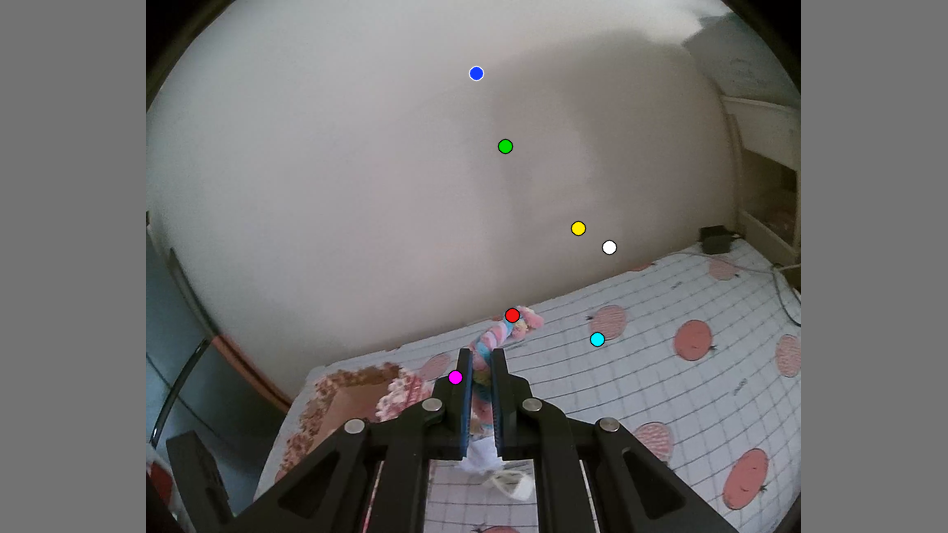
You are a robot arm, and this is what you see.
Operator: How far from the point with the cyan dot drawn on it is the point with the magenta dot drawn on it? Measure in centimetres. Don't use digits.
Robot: thirty-two centimetres
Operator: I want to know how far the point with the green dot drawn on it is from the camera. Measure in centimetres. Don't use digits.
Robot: thirty-eight centimetres
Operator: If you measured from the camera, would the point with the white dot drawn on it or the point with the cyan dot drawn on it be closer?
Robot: the point with the cyan dot drawn on it
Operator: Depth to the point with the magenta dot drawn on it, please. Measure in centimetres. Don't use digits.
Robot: nine centimetres
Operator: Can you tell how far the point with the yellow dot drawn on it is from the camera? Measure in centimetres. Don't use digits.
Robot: forty-four centimetres
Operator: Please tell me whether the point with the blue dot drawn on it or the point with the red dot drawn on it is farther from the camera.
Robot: the point with the blue dot drawn on it
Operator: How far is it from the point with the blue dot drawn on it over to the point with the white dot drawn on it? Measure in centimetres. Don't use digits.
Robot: forty-one centimetres
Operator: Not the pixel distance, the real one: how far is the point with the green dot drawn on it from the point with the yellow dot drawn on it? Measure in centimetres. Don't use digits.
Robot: twenty centimetres
